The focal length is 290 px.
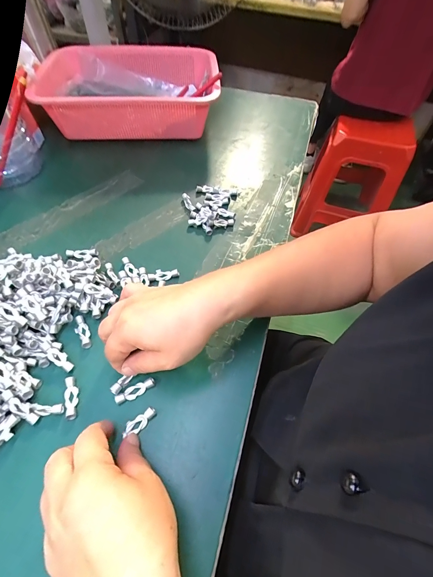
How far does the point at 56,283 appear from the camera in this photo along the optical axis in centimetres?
30.5

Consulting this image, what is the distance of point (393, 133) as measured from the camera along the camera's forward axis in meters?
1.051

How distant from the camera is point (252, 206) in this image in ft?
1.410

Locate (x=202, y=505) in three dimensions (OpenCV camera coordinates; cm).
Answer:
(-1.1, 17.1, 22.6)

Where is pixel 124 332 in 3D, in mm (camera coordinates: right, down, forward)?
(-71, 34, 225)

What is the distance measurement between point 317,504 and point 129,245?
1.075 ft

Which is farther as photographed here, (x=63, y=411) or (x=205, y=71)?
(x=205, y=71)

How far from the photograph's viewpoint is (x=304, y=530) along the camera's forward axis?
155 millimetres

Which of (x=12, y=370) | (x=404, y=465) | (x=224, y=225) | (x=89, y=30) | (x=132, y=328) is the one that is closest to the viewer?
(x=404, y=465)

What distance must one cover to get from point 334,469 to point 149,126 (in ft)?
1.717

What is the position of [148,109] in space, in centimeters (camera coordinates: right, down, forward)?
(-10.7, -28.0, 45.2)

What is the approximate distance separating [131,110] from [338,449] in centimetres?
51.5

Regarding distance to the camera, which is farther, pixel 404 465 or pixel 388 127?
pixel 388 127

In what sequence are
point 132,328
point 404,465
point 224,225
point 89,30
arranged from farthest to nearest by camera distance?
point 89,30 > point 224,225 > point 132,328 > point 404,465

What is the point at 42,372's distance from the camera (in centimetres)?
28.3

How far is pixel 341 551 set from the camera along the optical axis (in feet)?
0.439

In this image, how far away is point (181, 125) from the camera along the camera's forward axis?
1.572ft

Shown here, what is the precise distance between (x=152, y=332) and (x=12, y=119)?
0.378m

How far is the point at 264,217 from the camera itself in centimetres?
41.8

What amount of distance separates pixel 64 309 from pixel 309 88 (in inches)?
91.00

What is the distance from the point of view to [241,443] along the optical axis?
0.834 ft

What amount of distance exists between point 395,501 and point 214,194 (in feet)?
1.297

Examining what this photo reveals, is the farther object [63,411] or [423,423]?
[63,411]
